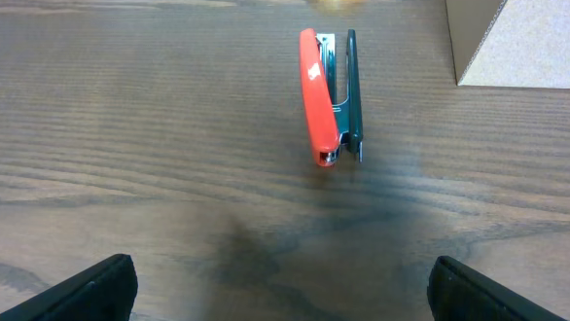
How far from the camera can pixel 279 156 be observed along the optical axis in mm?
203

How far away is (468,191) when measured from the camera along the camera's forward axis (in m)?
0.180

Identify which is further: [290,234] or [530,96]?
[530,96]

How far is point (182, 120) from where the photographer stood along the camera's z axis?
0.224m

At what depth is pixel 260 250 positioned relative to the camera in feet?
0.578

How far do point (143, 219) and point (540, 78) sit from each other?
26.1 centimetres

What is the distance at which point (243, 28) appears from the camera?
0.261 metres

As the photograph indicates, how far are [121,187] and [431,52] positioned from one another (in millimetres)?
235

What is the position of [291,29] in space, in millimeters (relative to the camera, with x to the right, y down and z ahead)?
(5, -105, 254)

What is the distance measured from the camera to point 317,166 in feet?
0.644

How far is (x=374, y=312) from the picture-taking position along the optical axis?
15.7cm

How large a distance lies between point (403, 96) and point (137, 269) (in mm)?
198

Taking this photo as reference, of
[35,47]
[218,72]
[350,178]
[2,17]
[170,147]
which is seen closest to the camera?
[350,178]

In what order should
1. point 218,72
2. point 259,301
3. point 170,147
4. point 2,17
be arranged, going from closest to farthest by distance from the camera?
1. point 259,301
2. point 170,147
3. point 218,72
4. point 2,17

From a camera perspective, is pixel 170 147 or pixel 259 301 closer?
pixel 259 301

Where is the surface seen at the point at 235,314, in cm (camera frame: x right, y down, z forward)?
(-2.6, 8.0, 16.2)

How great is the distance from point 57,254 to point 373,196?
19.2cm

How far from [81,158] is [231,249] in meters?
0.130

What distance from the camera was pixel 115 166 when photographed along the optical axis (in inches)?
8.32

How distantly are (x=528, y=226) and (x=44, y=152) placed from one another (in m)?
0.311

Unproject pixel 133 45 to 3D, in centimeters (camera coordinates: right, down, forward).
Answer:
(-12.9, -9.9, 26.6)

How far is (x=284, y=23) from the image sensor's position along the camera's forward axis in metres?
0.259

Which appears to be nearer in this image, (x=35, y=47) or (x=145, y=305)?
(x=145, y=305)
